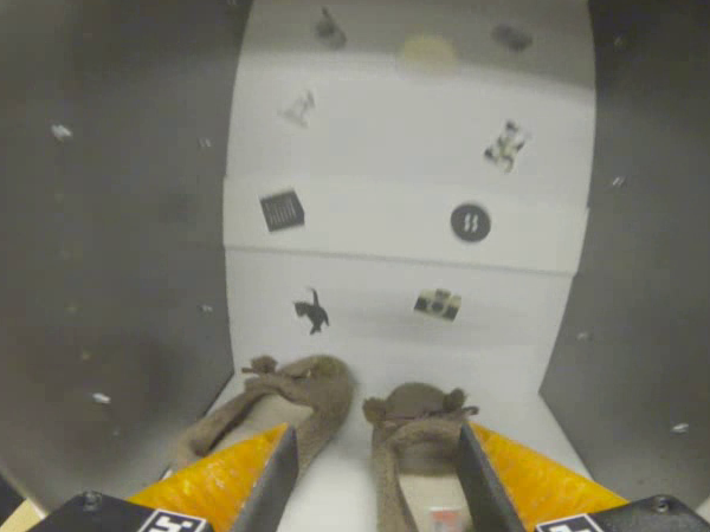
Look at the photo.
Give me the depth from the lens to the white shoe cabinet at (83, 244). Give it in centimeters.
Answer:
17.0
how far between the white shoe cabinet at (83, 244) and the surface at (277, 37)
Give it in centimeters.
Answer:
28.8
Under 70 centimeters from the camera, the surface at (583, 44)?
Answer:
yep
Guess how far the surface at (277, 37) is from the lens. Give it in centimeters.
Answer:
31.2
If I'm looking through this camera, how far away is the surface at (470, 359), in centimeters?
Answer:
37.7
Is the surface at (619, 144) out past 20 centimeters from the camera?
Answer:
yep
